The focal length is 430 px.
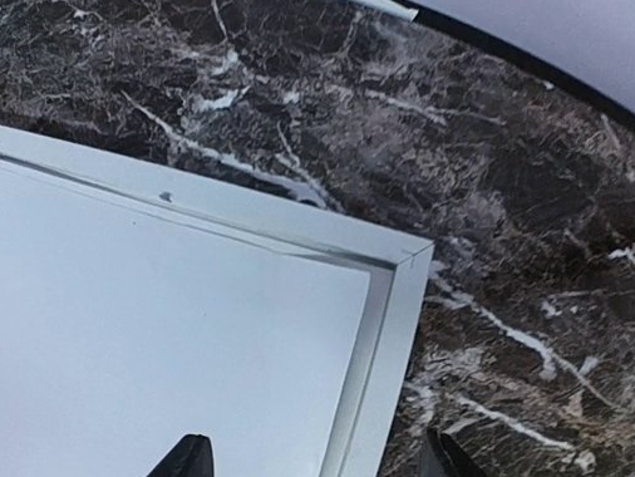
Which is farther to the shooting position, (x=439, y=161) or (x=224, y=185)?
(x=439, y=161)

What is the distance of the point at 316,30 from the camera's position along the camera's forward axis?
23.3 cm

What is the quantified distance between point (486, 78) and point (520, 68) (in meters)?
0.031

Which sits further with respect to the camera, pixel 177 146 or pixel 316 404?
pixel 177 146

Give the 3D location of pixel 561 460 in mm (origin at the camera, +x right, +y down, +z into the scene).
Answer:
(134, 121, 188)

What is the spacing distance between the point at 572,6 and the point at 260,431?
0.974 ft

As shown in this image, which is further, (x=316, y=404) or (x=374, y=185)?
(x=374, y=185)

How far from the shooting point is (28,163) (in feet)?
0.633

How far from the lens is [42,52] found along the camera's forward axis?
220 millimetres

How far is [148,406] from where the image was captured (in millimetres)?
181

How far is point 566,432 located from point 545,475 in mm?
26

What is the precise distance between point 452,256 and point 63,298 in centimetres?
19.7

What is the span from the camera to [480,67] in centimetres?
23.7

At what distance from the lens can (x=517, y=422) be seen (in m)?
0.191

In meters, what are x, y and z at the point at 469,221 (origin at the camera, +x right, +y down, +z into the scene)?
(0.079, -0.009, 0.213)

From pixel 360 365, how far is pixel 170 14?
228 mm

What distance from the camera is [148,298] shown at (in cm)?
19.2

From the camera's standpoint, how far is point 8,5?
0.228 meters

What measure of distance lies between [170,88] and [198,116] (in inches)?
1.03

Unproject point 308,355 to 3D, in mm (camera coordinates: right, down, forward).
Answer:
(-4, 53, 190)

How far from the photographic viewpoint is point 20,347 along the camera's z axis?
0.181 metres
